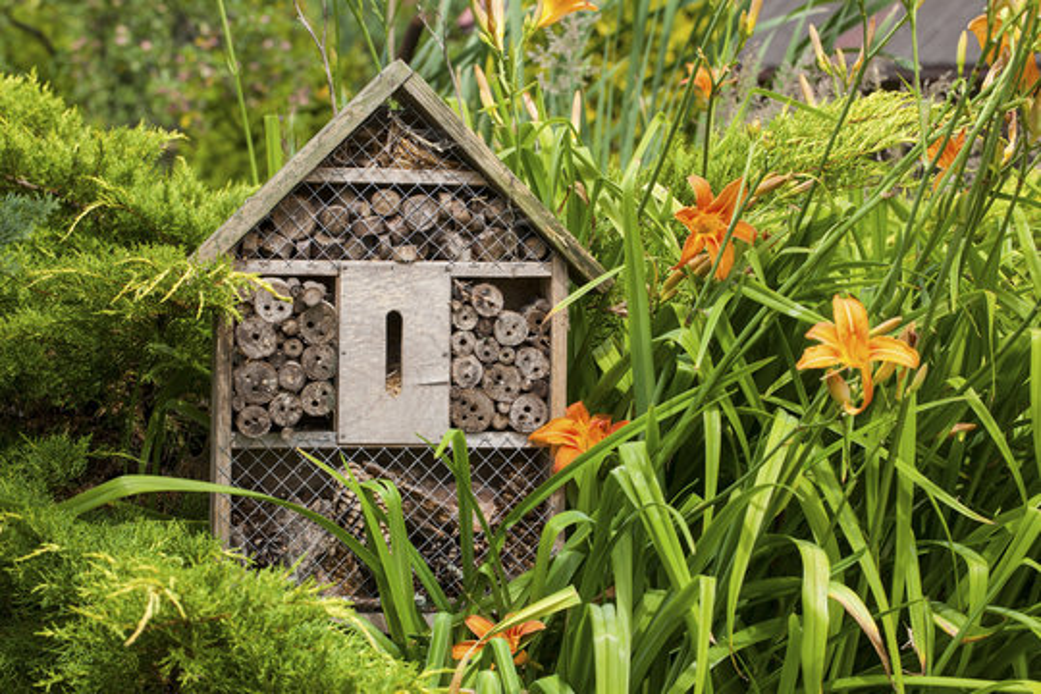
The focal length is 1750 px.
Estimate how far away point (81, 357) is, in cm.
173.9
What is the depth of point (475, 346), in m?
1.672
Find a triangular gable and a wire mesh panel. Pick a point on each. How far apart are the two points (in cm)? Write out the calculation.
Triangular gable: pixel (398, 162), depth: about 165.9 cm
Wire mesh panel: pixel (346, 509), depth: about 167.3 cm
Difference across the image: about 33.5 cm
Depth difference = 167.3 - 165.9 = 1.4 cm
Total distance = sqrt(difference across the image^2 + depth difference^2) = sqrt(33.5^2 + 1.4^2) = 33.5 cm
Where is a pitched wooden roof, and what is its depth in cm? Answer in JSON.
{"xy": [428, 110], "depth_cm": 163.3}
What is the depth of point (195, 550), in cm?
152.2
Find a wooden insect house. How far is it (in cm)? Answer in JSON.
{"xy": [388, 336], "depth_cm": 174.3}
